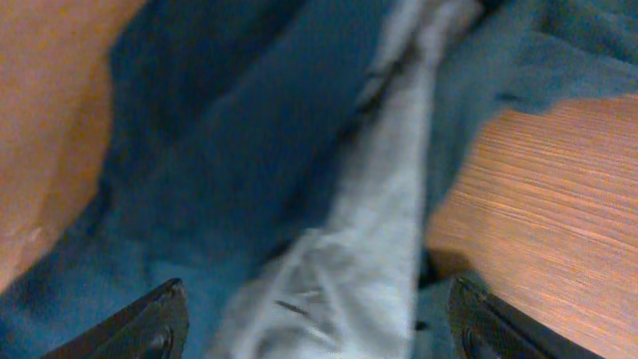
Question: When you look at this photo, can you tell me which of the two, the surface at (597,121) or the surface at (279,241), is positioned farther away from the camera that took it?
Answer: From the camera's viewpoint, the farther of the surface at (597,121) and the surface at (279,241) is the surface at (597,121).

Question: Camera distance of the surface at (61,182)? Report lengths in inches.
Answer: Along the camera's viewing axis, the surface at (61,182) is 14 in out.

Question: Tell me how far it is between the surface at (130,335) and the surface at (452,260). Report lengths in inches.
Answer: distance from the surface at (130,335) to the surface at (452,260) is roughly 9 in

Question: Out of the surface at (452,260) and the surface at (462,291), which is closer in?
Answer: Measured from the camera, the closer of the surface at (452,260) and the surface at (462,291) is the surface at (462,291).

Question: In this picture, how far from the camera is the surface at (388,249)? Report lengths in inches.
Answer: The camera sees the surface at (388,249) at a depth of 7 in.

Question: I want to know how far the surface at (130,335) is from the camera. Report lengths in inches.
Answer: The distance between the camera and the surface at (130,335) comes out to 3 in.

